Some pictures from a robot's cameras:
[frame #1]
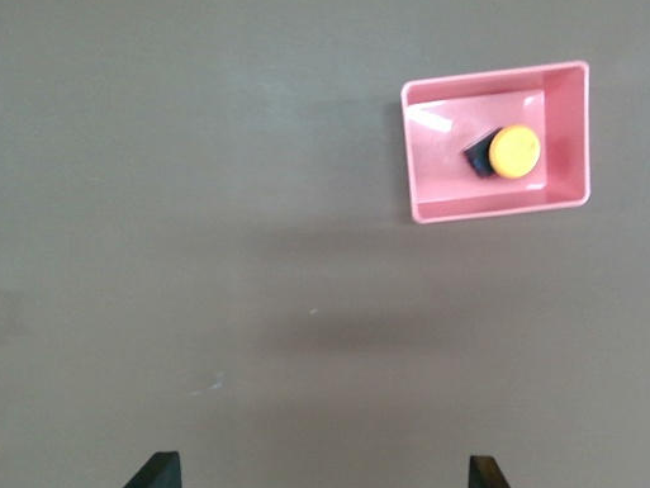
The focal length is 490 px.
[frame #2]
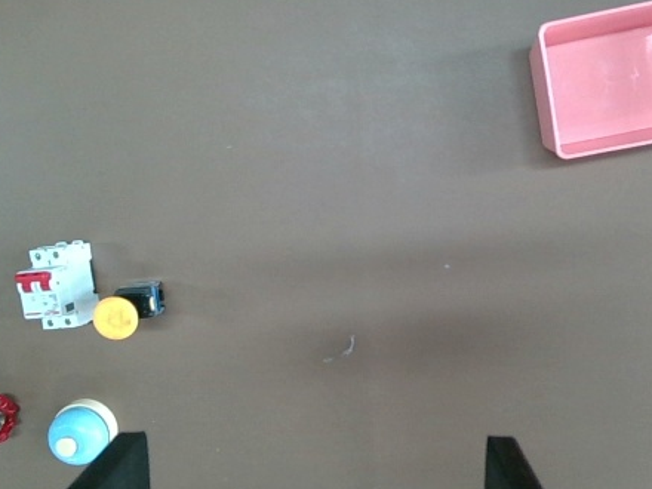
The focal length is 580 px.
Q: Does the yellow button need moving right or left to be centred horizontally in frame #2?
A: right
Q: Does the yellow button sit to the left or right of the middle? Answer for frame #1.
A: right
